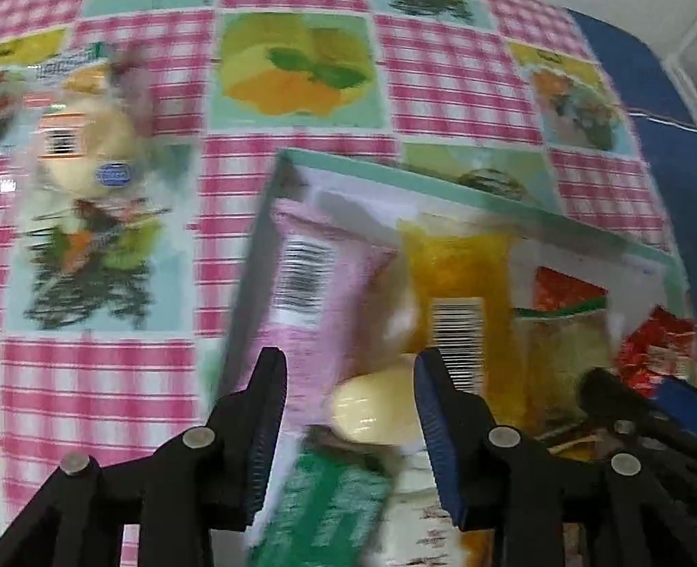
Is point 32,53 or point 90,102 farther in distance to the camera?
point 32,53

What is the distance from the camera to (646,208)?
29.4cm

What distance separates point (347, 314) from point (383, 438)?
5.5 centimetres

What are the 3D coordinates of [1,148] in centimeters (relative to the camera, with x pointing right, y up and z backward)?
(-24.4, 8.8, -20.6)

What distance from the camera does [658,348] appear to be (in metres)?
0.199

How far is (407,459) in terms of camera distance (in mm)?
188

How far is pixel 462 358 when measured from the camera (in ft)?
0.602

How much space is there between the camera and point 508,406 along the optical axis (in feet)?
0.619

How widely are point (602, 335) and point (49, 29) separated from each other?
459mm

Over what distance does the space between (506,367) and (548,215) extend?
107 mm

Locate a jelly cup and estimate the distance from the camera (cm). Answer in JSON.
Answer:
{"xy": [372, 408], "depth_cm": 16.5}

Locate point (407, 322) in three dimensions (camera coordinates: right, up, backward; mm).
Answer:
(29, -19, -202)

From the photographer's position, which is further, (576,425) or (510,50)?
(510,50)

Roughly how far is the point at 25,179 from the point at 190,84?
130 millimetres

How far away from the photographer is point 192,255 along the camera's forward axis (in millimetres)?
216

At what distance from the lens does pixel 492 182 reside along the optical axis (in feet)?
0.878

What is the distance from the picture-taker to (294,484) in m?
0.162

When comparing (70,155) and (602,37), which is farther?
(602,37)
